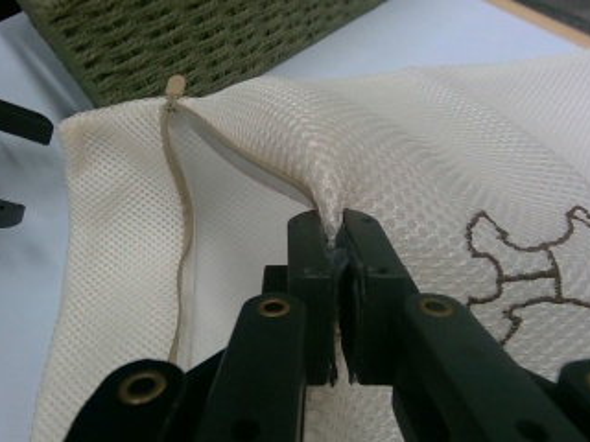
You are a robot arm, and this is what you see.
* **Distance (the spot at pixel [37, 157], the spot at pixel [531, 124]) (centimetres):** 38
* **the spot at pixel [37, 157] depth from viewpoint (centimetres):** 32
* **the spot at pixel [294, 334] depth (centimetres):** 7
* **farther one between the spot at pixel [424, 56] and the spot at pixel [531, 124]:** spot at pixel [424, 56]
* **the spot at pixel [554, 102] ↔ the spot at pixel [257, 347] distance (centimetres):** 32
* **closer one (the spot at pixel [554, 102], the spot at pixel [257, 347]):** spot at pixel [257, 347]
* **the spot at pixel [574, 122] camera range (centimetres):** 28
